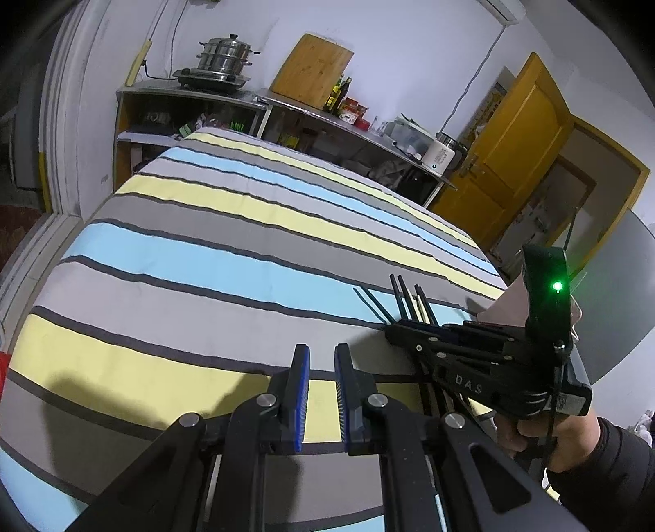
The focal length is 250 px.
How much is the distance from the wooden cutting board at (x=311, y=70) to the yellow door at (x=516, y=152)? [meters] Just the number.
1.414
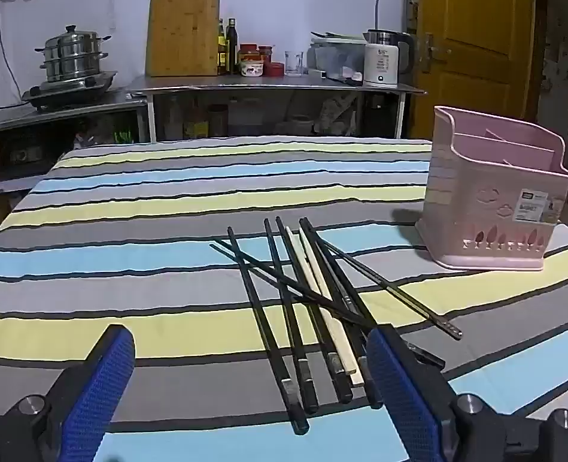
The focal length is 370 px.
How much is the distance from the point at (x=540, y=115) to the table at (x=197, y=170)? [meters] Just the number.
3.763
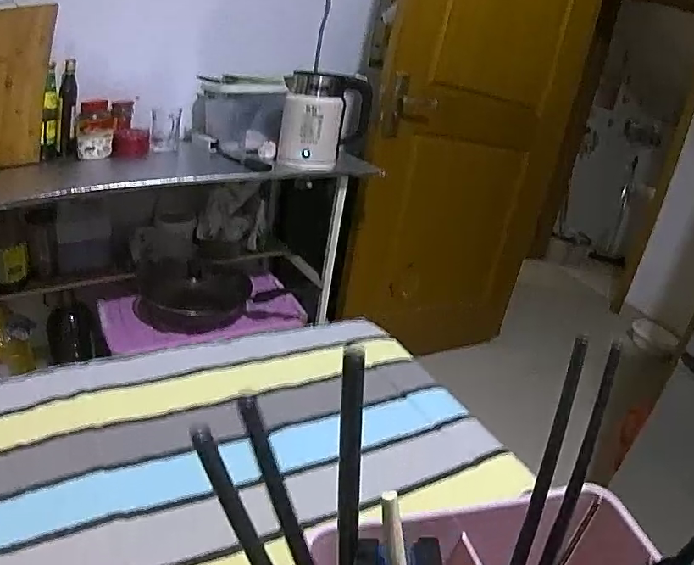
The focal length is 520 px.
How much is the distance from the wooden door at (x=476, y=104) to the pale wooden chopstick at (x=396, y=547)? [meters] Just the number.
1.600
